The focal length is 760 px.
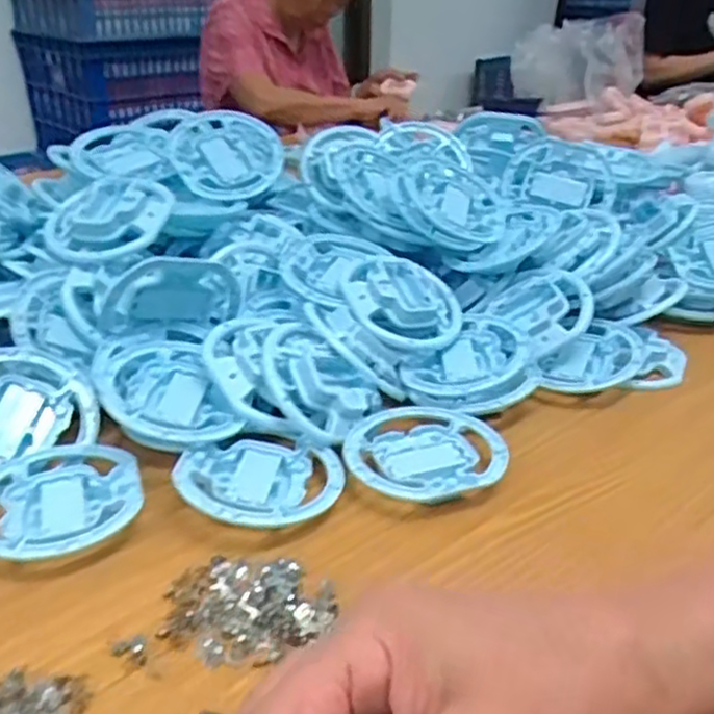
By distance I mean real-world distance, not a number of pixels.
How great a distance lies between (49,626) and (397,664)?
0.267 meters

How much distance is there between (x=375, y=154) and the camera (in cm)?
72.7

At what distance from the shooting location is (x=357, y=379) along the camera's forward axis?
0.565m

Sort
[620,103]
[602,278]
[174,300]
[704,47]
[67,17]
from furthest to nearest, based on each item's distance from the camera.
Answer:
[67,17] > [704,47] > [620,103] > [602,278] > [174,300]

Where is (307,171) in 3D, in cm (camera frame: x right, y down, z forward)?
(-5.2, -19.4, 79.0)

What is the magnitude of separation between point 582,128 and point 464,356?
111.3 cm

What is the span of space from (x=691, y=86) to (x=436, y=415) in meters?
1.504

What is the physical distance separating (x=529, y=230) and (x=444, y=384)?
19.9cm

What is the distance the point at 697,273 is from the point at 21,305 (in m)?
0.605

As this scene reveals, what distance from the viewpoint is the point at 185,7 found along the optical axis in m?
2.312

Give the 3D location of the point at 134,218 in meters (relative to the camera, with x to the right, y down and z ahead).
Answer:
(-0.177, -0.111, 0.602)

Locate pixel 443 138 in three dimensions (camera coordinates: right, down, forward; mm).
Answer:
(88, -222, 769)

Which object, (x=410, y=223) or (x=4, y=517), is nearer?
(x=4, y=517)

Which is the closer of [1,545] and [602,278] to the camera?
[1,545]

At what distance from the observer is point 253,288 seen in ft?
2.061

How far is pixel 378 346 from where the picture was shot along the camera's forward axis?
0.581m

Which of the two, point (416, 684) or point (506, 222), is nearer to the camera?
point (416, 684)

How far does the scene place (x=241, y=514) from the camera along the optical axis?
1.451ft

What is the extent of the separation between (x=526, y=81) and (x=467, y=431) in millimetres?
1410

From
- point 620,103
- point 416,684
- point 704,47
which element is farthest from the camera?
point 704,47

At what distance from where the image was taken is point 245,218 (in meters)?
0.687

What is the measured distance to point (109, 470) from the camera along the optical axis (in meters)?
0.491

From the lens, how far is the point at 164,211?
0.618m
